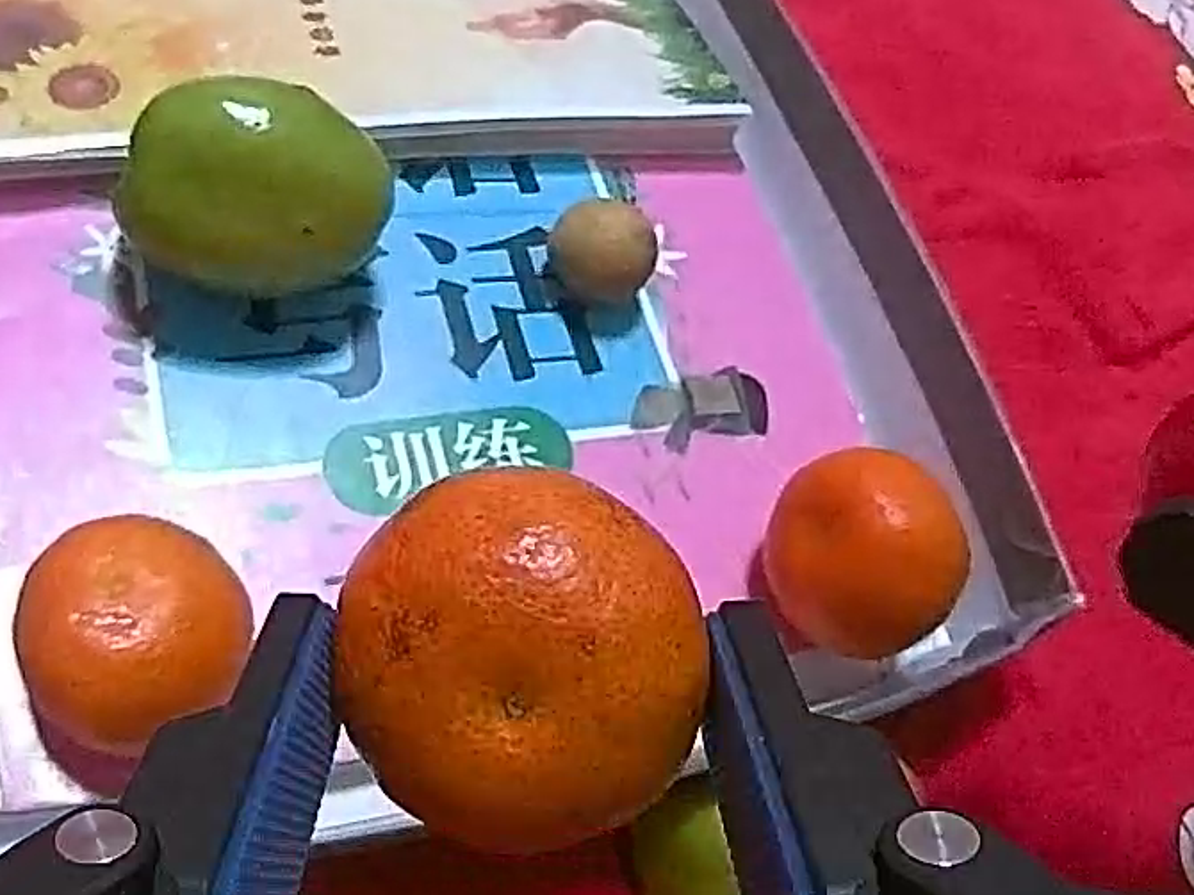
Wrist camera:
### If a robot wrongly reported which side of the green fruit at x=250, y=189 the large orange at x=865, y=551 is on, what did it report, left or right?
left

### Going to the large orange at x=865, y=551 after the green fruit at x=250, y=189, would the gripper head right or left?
right

